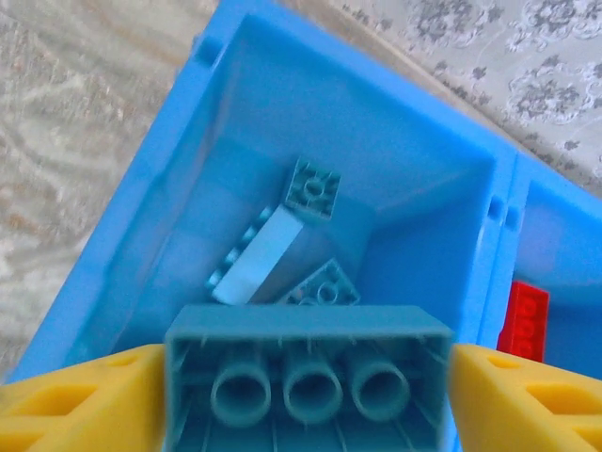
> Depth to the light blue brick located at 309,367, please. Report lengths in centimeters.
7.9 centimeters
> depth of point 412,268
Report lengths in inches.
7.9 inches
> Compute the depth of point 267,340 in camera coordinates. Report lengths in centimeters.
8.5 centimeters
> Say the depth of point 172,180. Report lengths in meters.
0.154 meters
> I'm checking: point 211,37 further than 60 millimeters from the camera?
Yes
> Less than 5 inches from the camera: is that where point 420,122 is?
No
